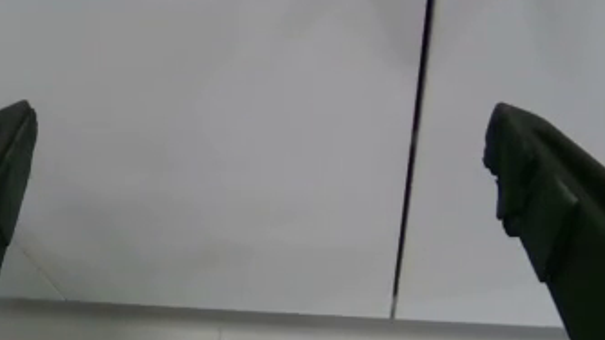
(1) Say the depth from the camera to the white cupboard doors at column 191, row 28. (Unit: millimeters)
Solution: Around 342 mm
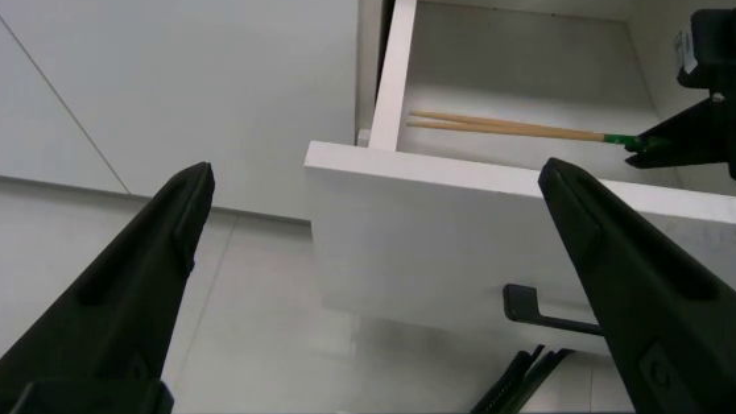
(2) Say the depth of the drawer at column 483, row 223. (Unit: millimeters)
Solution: Around 242 mm
